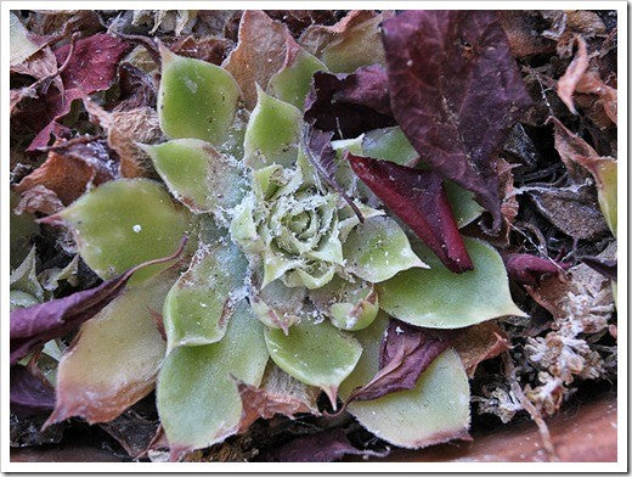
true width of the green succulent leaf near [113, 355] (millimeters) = 18
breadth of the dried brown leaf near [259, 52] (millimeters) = 12
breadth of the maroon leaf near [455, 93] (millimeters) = 26
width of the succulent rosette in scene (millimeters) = 93
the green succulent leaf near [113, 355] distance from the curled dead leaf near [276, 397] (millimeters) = 34
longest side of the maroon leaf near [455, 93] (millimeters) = 45
